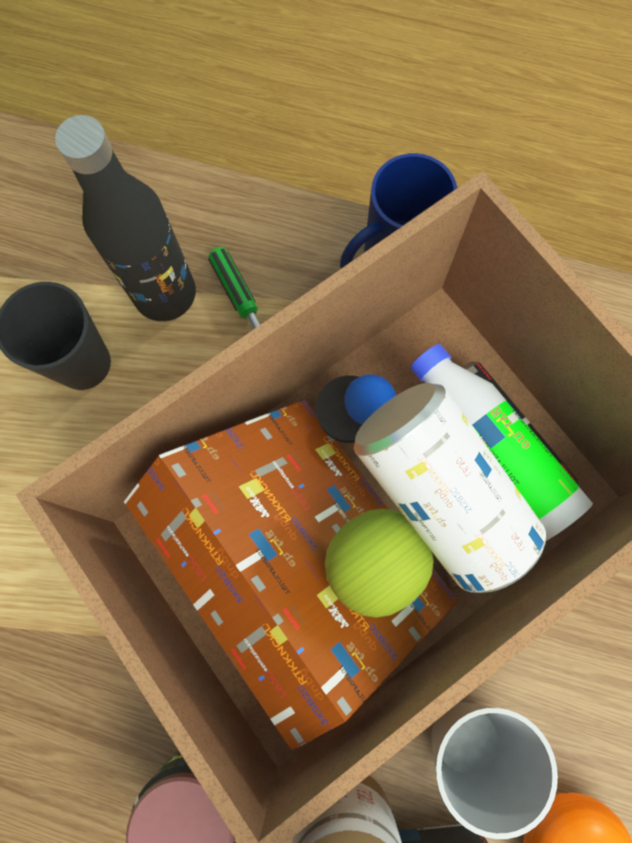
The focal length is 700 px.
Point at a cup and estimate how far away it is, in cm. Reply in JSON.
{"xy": [52, 334], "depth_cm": 61.5}
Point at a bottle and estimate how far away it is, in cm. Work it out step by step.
Position in the image: (508, 442)
Edge pixels: (432, 347), (570, 523)
Apparent size = √((570 − 432)² + (523 − 347)²) = 224 px
Actual size ≈ 16.4 cm
Distance = focal length × actual size ÷ apparent size = 700 × 16.4 ÷ 224 = 51.2 cm
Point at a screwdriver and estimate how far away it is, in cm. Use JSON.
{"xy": [234, 285], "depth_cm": 63.5}
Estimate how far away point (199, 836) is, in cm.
44.7
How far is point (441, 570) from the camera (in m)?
0.59
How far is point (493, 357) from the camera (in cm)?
63.2
